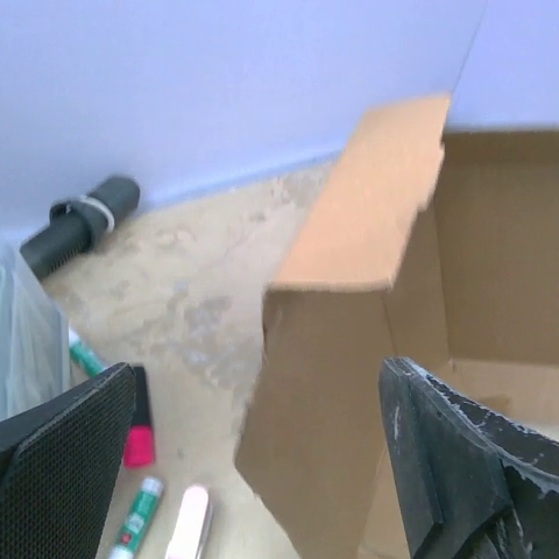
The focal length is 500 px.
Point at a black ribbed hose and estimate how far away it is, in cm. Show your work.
Location: (68, 238)
Edges: (67, 200), (95, 246)
Size in pixels = √((95 − 67)² + (246 − 200)²) = 54 px
Real size ≈ 6.2 cm
Depth = focal length × real size / size in pixels = 500 × 6.2 / 54 = 57.4 cm
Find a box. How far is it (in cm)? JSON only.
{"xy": [494, 243], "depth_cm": 41.1}
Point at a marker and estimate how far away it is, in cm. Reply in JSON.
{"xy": [150, 492], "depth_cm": 44.0}
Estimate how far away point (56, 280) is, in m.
0.60
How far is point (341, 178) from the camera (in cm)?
25.8
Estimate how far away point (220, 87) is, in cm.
66.1
